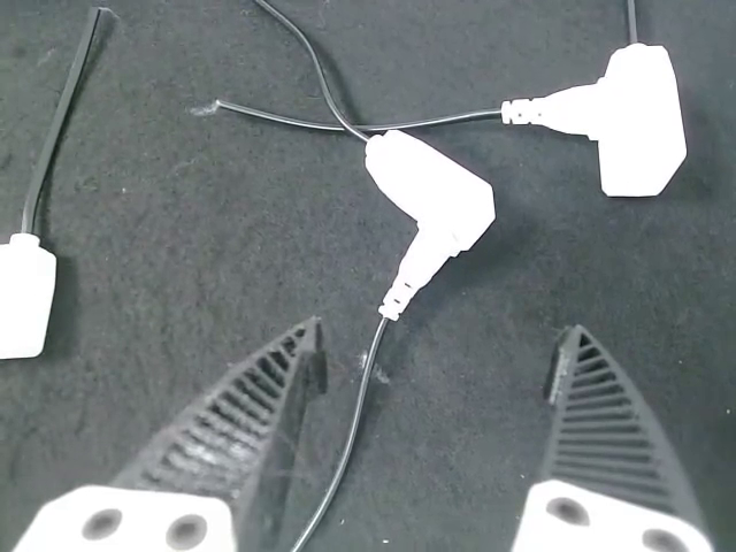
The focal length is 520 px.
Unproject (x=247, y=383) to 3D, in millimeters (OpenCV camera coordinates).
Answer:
(-23, 23, 104)

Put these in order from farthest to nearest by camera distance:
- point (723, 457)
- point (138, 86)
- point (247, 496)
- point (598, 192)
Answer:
point (138, 86)
point (598, 192)
point (723, 457)
point (247, 496)

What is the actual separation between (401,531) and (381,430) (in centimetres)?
3.5

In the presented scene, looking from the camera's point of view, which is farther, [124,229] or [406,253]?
[124,229]

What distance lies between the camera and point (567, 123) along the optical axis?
0.204m

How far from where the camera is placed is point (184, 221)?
9.50 inches

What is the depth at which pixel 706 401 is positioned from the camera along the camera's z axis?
0.178 metres

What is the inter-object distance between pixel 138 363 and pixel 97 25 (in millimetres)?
194

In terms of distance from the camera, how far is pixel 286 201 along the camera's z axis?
0.233 meters

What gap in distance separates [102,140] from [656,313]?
0.261 m

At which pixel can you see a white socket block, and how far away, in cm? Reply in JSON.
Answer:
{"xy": [24, 293], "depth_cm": 23.5}

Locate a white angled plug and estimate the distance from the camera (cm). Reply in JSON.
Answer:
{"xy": [437, 201], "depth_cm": 19.5}

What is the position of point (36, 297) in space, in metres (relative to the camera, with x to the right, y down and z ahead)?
(-0.147, 0.013, 0.238)

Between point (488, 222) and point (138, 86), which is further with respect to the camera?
point (138, 86)

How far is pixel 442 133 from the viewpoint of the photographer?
8.91 inches

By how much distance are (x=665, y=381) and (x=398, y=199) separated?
117mm

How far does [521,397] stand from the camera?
19.1 cm

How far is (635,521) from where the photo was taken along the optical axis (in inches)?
2.93

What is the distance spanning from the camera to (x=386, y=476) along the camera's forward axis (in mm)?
193
